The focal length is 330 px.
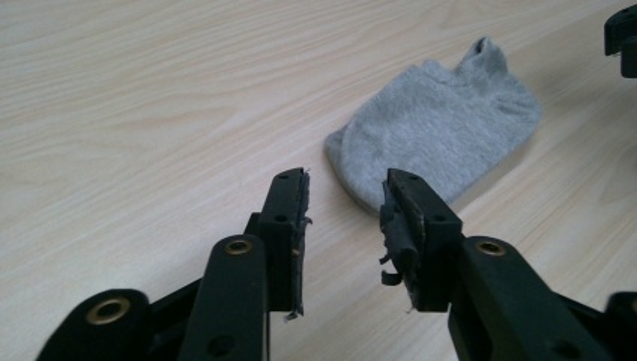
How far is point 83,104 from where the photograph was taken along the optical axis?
0.189 meters

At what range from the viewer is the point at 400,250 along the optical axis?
0.076 m

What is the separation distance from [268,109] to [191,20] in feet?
0.347

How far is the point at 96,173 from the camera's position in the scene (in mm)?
167

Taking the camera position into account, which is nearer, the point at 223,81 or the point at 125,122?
the point at 125,122

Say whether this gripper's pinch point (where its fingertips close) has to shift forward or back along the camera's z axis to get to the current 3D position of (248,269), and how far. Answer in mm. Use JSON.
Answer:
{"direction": "back", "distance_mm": 49}

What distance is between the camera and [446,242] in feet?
0.233

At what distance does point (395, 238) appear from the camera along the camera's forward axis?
0.079m

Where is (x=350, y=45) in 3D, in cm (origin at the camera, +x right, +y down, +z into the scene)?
(2.5, -10.5, 25.3)

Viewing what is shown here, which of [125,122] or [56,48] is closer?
[125,122]

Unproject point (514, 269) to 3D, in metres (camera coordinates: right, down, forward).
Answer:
(0.038, 0.017, 0.062)

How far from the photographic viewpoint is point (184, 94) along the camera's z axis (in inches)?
8.02

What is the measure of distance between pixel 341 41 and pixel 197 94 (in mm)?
120

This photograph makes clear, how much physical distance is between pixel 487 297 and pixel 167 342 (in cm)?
5.9

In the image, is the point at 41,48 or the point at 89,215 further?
the point at 41,48

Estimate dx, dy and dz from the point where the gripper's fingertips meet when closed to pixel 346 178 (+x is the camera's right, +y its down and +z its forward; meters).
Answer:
(0.005, -0.009, 0.060)

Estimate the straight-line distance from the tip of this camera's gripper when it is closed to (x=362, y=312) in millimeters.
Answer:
63

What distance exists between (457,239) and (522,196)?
0.508ft

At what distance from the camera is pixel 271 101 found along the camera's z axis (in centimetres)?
21.0

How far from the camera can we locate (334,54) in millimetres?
244

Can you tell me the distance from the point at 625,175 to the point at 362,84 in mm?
186

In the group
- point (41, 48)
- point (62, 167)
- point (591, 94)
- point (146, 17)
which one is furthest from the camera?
point (591, 94)

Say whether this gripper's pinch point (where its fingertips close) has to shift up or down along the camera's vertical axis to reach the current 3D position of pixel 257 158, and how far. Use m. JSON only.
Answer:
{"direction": "up", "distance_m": 0.020}

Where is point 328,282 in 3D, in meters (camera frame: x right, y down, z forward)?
(0.004, 0.047, 0.153)

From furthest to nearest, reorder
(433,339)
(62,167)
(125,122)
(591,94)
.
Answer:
(591,94)
(125,122)
(62,167)
(433,339)

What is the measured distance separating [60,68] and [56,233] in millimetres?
115

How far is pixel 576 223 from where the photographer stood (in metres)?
0.190
